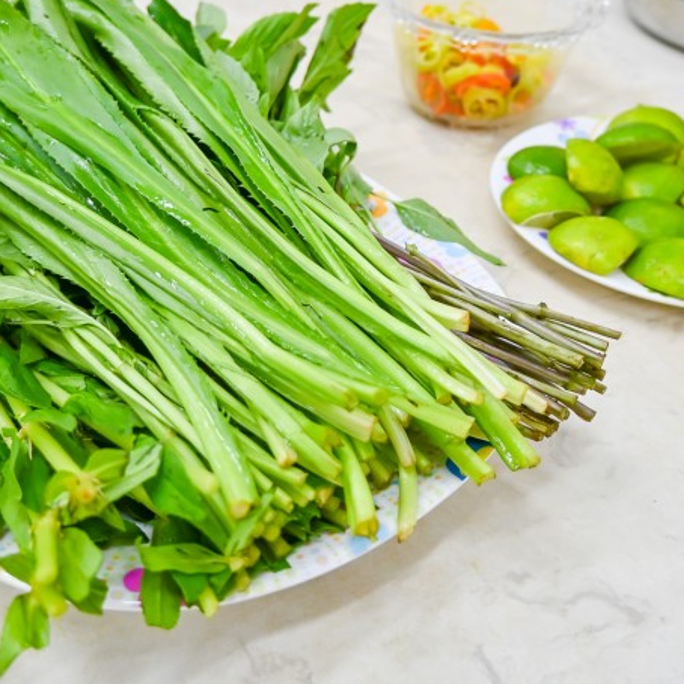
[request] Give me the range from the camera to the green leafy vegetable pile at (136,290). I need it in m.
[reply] 0.383 m
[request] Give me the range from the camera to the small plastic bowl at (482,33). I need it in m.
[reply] 0.563 m
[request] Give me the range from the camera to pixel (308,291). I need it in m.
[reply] 0.389 m
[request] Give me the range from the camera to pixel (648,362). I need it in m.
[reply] 0.454 m
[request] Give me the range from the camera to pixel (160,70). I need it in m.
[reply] 0.423 m
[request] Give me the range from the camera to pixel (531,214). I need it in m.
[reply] 0.489 m
